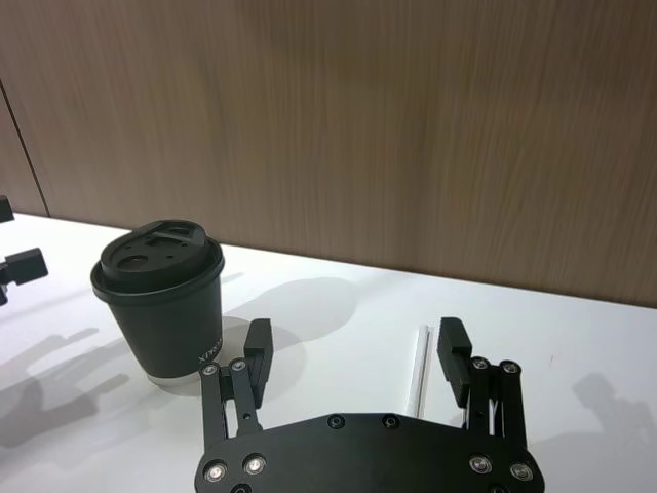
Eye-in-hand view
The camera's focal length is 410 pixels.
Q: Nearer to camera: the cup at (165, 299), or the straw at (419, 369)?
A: cup
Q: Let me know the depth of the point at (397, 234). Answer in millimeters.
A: 435
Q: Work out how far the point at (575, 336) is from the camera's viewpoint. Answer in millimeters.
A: 356
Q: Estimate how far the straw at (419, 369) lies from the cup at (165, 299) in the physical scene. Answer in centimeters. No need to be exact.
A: 20
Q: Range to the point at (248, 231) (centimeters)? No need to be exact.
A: 50
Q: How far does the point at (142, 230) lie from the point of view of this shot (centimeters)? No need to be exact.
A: 30
